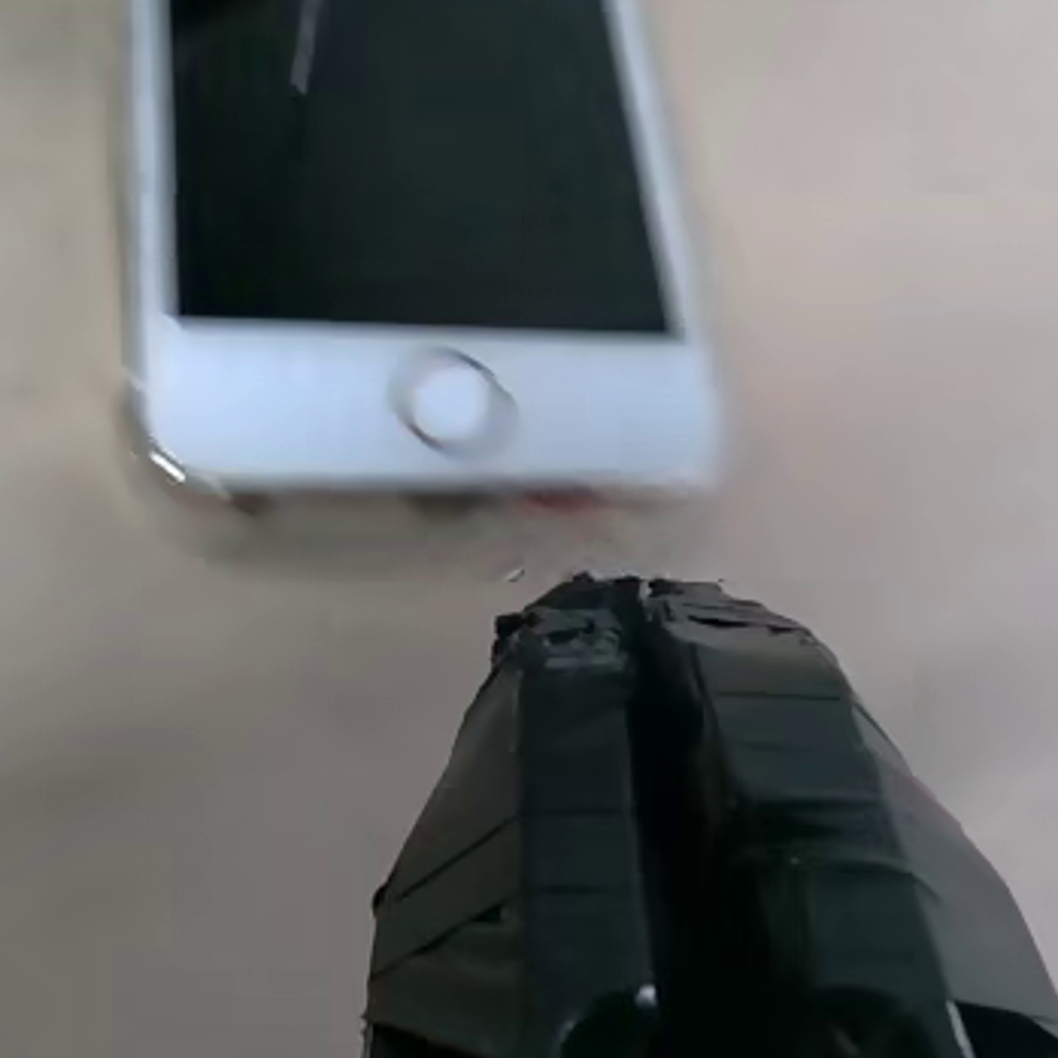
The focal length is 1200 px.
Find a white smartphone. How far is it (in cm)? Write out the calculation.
Pixel: (441, 334)
Edges: (131, 150), (668, 150)
Size in the image = 668 - 131 = 537 px
Actual size: about 5.9 cm
Depth = focal length * actual size / size in the image = 1200 * 5.9 / 537 = 13.2 cm
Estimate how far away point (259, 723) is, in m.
0.11
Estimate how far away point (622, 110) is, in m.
0.14
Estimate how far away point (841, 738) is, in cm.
6.9
